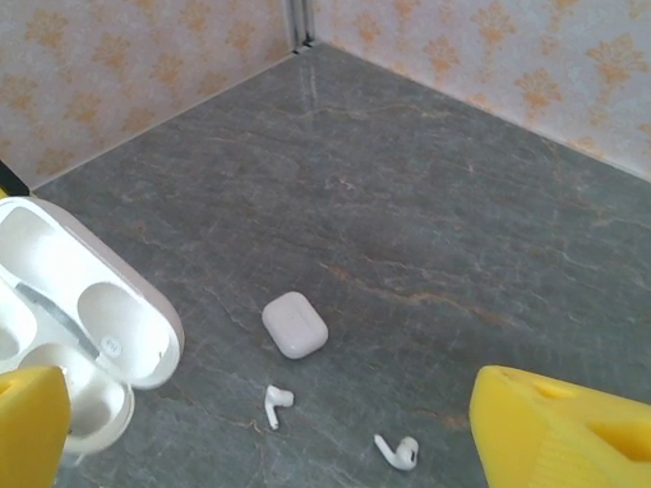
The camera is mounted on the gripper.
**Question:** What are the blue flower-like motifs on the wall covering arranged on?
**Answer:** The motifs are orange, on a pale background.

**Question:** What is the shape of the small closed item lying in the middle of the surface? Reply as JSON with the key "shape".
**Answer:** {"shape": "rounded square"}

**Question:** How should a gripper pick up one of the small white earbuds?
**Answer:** Grip it gently by its stem, using light force so it isn't crushed or flicked away.

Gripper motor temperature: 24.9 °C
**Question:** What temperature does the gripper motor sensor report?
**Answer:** 24.9 °C

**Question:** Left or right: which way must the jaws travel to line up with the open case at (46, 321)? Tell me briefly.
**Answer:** From what I can see, left.

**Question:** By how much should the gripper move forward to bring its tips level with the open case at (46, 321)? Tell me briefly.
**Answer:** 1.1 inches in the pointing direction.

